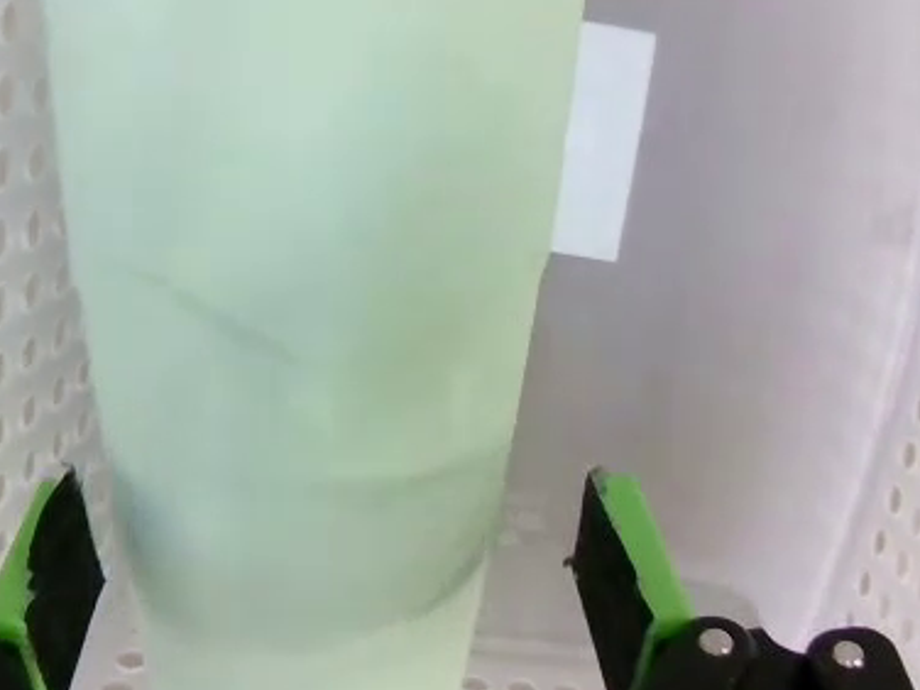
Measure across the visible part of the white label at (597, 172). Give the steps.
Actual size ~ 5.3 cm
Opposite edges: (584, 258), (620, 28)
Apparent size = sqrt((620 - 584)**2 + (258 - 28)**2) = 233 px
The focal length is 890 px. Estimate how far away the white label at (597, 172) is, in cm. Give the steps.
Depth = focal length * actual size / apparent size = 890 * 5.3 / 233 = 20.2 cm
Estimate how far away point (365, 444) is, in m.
0.117
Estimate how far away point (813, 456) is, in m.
0.198
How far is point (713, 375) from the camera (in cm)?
19.8
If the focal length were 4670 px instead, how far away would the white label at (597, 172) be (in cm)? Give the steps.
Depth = focal length * actual size / apparent size = 4670 * 5.3 / 233 = 106.2 cm
